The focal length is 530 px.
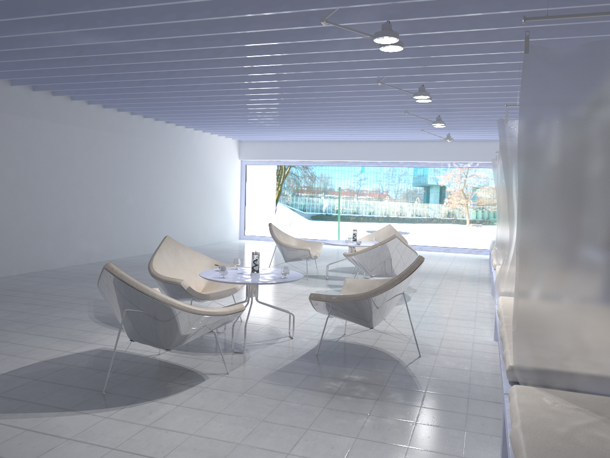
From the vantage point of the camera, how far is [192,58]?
16.9 feet

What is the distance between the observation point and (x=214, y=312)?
3.13 meters

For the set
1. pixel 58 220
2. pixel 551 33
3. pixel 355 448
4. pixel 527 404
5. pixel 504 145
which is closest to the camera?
pixel 527 404

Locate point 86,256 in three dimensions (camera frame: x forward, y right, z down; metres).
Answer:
(8.25, -3.41, 0.43)

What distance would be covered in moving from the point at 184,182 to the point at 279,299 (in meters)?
5.62

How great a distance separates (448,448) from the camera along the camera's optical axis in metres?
2.51

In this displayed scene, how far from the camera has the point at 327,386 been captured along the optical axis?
3.26 metres

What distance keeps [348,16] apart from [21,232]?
17.8 feet

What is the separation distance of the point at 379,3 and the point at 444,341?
2.67 m

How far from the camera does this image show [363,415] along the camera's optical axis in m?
2.85

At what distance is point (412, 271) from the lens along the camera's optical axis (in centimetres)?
381

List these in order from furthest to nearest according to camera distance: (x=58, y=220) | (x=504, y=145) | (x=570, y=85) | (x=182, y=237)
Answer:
(x=182, y=237) > (x=58, y=220) > (x=504, y=145) > (x=570, y=85)

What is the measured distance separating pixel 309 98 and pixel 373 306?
4316mm

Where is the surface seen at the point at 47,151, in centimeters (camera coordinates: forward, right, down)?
(741, -361, -109)

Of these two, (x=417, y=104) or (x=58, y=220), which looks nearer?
(x=417, y=104)

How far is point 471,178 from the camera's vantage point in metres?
13.1

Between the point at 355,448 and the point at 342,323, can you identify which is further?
the point at 342,323

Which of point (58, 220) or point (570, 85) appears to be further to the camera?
point (58, 220)

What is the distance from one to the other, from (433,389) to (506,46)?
301cm

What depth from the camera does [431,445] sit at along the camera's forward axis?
252 centimetres

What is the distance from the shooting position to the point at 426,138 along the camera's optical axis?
11.3m

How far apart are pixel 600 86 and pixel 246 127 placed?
8.93 metres

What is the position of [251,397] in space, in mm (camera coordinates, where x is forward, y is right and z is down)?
(3051, -308, 972)
